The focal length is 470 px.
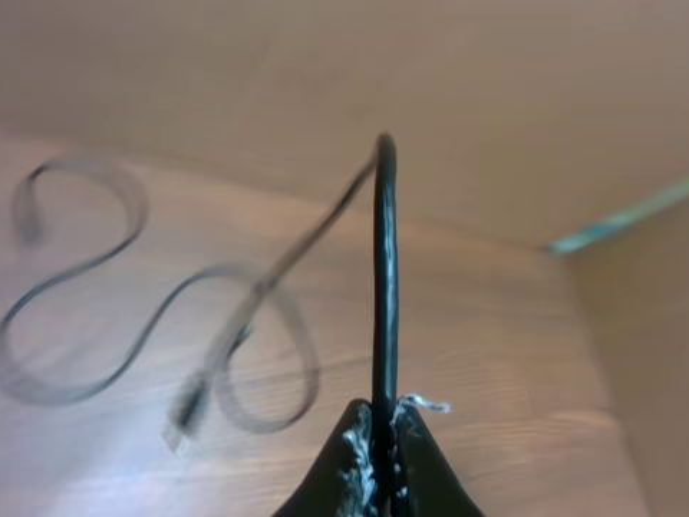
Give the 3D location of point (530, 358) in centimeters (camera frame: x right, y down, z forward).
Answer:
(37.0, 19.9, 89.5)

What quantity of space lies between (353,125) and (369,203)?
0.200m

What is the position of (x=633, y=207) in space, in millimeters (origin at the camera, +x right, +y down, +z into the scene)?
(638, -113, 967)

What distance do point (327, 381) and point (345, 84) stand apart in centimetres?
38.3

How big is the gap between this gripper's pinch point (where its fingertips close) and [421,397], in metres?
0.647

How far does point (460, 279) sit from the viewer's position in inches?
34.56

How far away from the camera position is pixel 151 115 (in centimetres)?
57.4

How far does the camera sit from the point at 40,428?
453 mm

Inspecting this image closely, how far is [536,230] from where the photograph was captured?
3.290ft

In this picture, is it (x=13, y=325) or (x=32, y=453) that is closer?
(x=32, y=453)

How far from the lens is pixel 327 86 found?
0.565 meters

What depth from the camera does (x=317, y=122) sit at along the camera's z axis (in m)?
0.619

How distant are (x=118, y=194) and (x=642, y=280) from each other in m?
1.010

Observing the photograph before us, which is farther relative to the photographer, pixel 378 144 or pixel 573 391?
pixel 573 391

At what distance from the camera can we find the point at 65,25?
0.462m

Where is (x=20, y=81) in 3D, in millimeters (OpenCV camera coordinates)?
(-333, -184, 513)

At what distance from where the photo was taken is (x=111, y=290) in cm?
53.8

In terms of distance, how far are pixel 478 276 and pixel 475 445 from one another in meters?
0.329

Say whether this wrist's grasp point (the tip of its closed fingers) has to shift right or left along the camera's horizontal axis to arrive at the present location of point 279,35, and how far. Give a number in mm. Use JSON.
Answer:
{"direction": "left", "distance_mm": 75}

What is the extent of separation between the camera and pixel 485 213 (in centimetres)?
90.4

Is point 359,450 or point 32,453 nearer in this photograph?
point 359,450

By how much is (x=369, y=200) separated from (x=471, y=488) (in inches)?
19.08

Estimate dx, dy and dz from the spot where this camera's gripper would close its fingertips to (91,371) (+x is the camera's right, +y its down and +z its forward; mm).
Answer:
(-262, 80, 399)

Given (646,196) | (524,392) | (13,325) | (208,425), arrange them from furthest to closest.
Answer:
(646,196), (524,392), (208,425), (13,325)

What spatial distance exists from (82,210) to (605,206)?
3.064 feet

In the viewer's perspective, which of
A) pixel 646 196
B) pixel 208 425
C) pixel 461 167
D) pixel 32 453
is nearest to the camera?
pixel 32 453

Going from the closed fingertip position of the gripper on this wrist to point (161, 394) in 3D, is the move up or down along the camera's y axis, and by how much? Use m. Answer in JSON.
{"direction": "down", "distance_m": 0.112}
